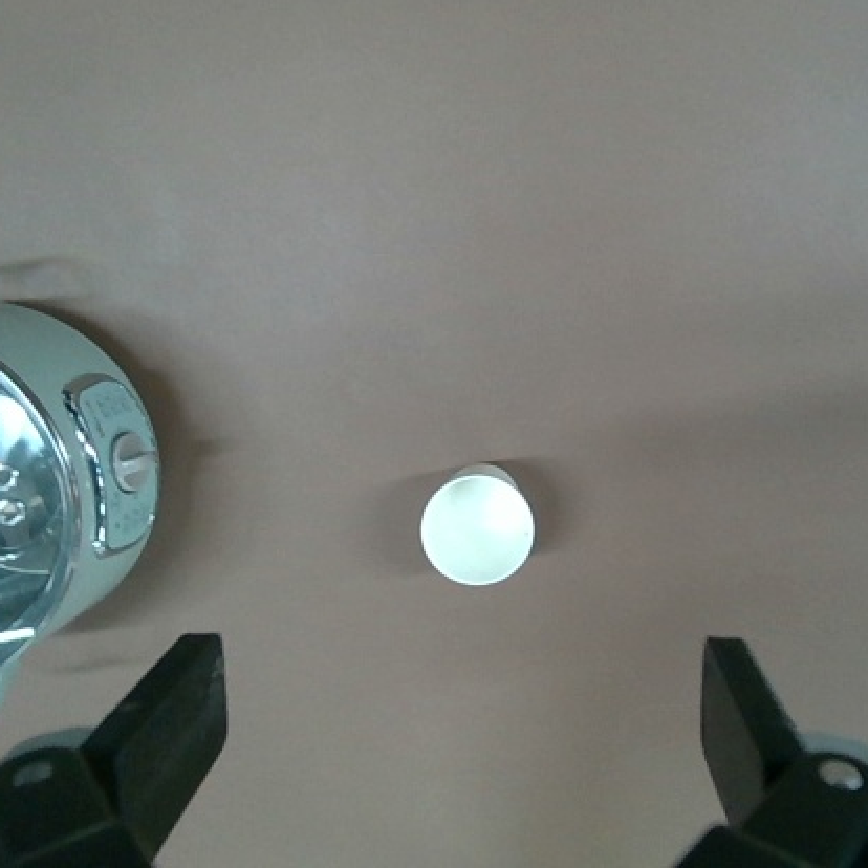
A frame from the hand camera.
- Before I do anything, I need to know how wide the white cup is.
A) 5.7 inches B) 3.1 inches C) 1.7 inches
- B
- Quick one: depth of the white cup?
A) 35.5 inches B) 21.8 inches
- B
